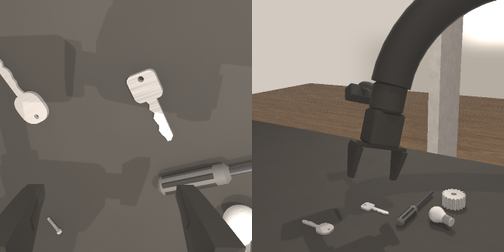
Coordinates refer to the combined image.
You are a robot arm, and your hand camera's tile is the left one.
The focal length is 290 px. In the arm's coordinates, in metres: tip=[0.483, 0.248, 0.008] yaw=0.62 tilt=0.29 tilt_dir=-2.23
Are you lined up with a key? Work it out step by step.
Key: pixel (150, 96)
Spot straight below the gripper: (137, 124)
Error right in the image ~ 0.009 m
Error up in the image ~ 0.024 m
Image right, in the arm's axes = (cos(yaw), sin(yaw)) = (cos(0.62), sin(0.62)) = (0.814, 0.581)
Image up, in the arm's axes = (-sin(yaw), cos(yaw)) = (-0.581, 0.814)
Move = error right * image right + error up * image up = 0.009 * (0.814, 0.581) + 0.024 * (-0.581, 0.814) = (-0.007, 0.025) m
New position = tip + move = (0.483, 0.248) + (-0.007, 0.025) = (0.476, 0.273) m
Distance to move = sqrt((-0.007)**2 + 0.025**2) = 0.026 m
Lined up (within 0.02 m)? 0.026 >= 0.02, so no
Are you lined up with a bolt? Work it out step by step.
Bolt: pixel (55, 225)
Spot straight below the gripper: (137, 124)
Error right in the image ~ -0.077 m
Error up in the image ~ -0.132 m
Image right, in the arm's axes = (cos(yaw), sin(yaw)) = (cos(0.62), sin(0.62)) = (0.814, 0.581)
Image up, in the arm's axes = (-sin(yaw), cos(yaw)) = (-0.581, 0.814)
Move = error right * image right + error up * image up = -0.077 * (0.814, 0.581) + (-0.132) * (-0.581, 0.814) = (0.014, -0.152) m
New position = tip + move = (0.483, 0.248) + (0.014, -0.152) = (0.497, 0.096) m
Distance to move = sqrt(0.014**2 + (-0.152)**2) = 0.153 m
Lined up (within 0.02 m)? 0.153 >= 0.02, so no
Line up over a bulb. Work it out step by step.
Bulb: pixel (243, 223)
Spot straight below the gripper: (137, 124)
Error right in the image ~ 0.080 m
Error up in the image ~ -0.053 m
Image right, in the arm's axes = (cos(yaw), sin(yaw)) = (cos(0.62), sin(0.62)) = (0.814, 0.581)
Image up, in the arm's axes = (-sin(yaw), cos(yaw)) = (-0.581, 0.814)
Move = error right * image right + error up * image up = 0.080 * (0.814, 0.581) + (-0.053) * (-0.581, 0.814) = (0.096, 0.003) m
New position = tip + move = (0.483, 0.248) + (0.096, 0.003) = (0.579, 0.251) m
Distance to move = sqrt(0.096**2 + 0.003**2) = 0.096 m
Already lined up (within 0.02 m)? 0.096 >= 0.02, so no
